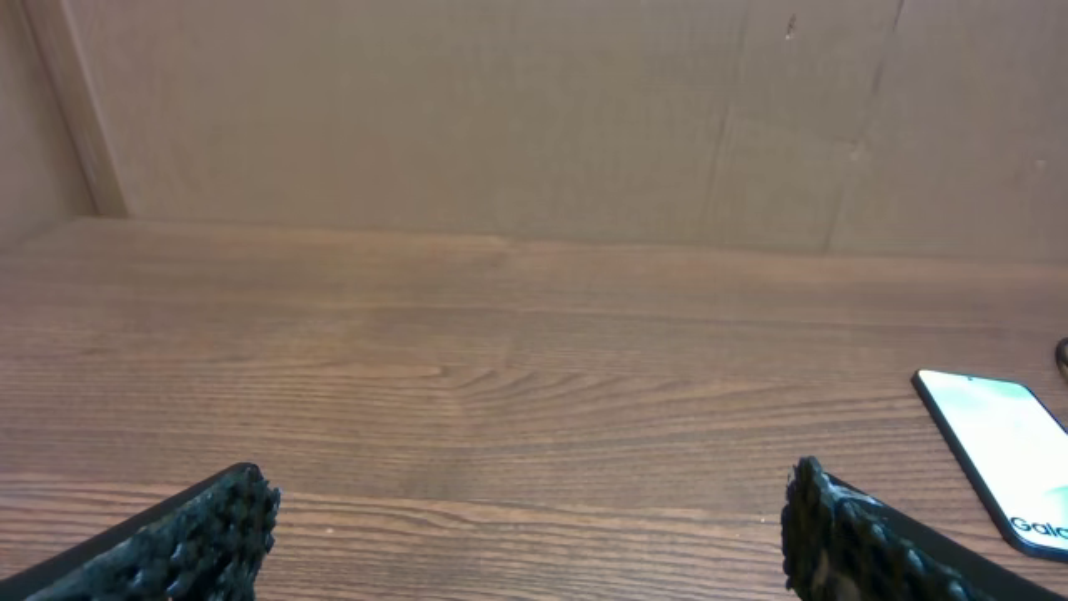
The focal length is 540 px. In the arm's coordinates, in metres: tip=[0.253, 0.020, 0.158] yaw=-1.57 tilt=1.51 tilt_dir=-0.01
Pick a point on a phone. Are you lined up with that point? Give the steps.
Phone: at (1007, 436)
Going straight down, the gripper lands: below the picture
Error right in the picture ≈ 0.317 m
Error up in the picture ≈ 0.196 m
Picture right, in the arm's axes = (cos(yaw), sin(yaw)) = (cos(-1.57), sin(-1.57)) = (0.001, -1.000)
Picture up, in the arm's axes = (-sin(yaw), cos(yaw)) = (1.000, 0.001)
Move = error right * picture right + error up * picture up = 0.317 * (0.001, -1.000) + 0.196 * (1.000, 0.001) = (0.196, -0.317) m
Target = tip + move = (0.253, 0.020) + (0.196, -0.317) = (0.449, -0.297) m
Length of the move = sqrt(0.196^2 + (-0.317)^2) = 0.373 m
Lined up (within 0.02 m)? 0.373 >= 0.02, so no
